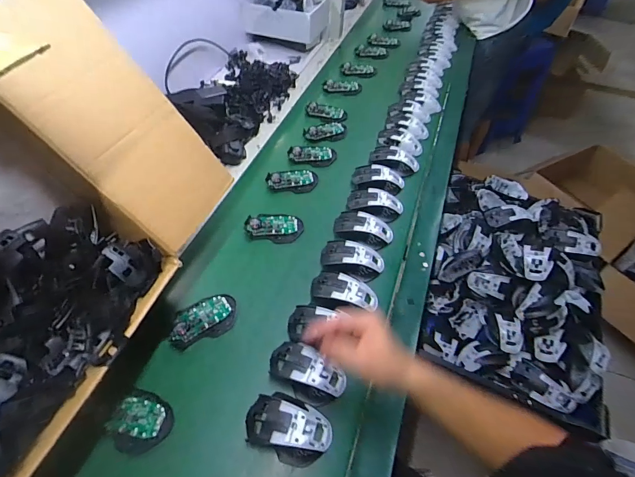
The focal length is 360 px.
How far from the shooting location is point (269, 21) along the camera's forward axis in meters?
1.173

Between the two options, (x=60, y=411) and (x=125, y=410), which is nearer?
(x=60, y=411)

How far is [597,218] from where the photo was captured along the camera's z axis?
0.949 metres

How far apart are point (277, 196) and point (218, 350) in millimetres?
356

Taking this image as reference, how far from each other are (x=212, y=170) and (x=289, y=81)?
24.52 inches

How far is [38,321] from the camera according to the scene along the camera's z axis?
436 millimetres

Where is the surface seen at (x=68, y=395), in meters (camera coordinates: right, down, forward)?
(-0.294, 0.185, 0.424)

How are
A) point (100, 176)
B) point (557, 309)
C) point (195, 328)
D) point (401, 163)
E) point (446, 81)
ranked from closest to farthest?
point (100, 176), point (195, 328), point (557, 309), point (401, 163), point (446, 81)

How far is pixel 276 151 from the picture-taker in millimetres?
883

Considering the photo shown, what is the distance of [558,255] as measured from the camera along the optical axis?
79.2 centimetres

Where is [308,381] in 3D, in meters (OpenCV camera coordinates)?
(-0.013, 0.204, 0.513)

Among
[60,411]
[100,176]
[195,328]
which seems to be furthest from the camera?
[195,328]

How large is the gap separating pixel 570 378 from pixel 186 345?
2.302ft

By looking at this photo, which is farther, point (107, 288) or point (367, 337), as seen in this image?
point (107, 288)

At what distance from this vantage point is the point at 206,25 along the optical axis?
111.3 cm

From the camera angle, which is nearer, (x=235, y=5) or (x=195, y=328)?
(x=195, y=328)

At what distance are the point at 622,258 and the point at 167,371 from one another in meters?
1.545

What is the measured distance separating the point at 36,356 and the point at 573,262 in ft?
3.193

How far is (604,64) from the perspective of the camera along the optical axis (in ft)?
6.038

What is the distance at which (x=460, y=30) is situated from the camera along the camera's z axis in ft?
4.516

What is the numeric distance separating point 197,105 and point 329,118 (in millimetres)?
345

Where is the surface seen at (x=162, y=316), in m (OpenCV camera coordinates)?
(-0.256, 0.129, 0.594)

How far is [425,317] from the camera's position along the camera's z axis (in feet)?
2.690
